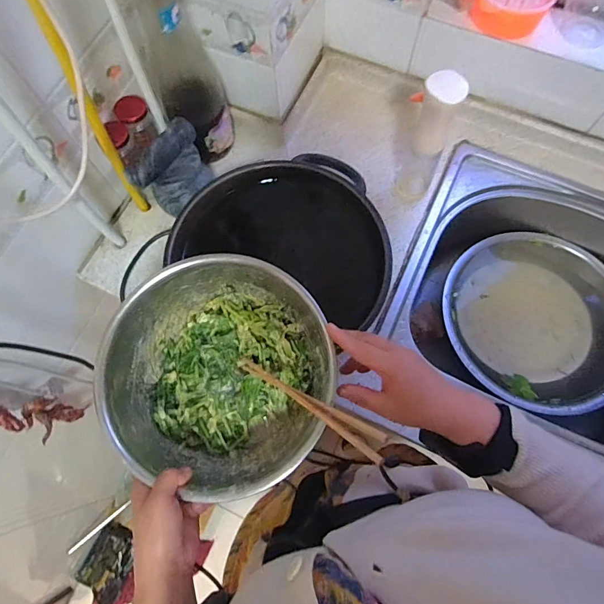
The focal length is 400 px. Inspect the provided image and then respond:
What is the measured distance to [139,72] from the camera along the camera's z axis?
56.1 centimetres

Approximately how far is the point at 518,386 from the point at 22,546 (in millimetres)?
1423

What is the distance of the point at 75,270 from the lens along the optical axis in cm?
66.4

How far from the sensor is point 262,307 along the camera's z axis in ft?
1.68

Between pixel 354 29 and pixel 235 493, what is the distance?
750 millimetres

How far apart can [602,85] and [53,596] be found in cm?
171.3

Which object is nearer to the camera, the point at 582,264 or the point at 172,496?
the point at 172,496

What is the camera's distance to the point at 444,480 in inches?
18.26

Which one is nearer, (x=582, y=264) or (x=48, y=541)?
(x=582, y=264)

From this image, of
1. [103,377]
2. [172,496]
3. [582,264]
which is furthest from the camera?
[582,264]

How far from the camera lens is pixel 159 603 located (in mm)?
331

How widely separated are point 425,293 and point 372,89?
41.8 cm

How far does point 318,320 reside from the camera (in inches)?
16.76

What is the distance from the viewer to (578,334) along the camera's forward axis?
0.76 m

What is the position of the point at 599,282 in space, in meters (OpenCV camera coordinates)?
(0.570, -0.037, 0.764)

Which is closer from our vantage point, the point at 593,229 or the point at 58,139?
the point at 58,139

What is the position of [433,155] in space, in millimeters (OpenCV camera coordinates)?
(196, -218, 592)

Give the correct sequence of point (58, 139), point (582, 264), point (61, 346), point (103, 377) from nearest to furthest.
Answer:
point (103, 377) → point (58, 139) → point (61, 346) → point (582, 264)

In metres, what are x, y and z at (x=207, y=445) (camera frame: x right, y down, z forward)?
(-0.114, 0.173, 0.474)

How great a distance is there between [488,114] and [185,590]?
829 mm

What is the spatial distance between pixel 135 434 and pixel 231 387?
115mm

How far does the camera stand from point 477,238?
0.82 metres

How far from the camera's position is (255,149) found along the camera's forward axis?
0.73m
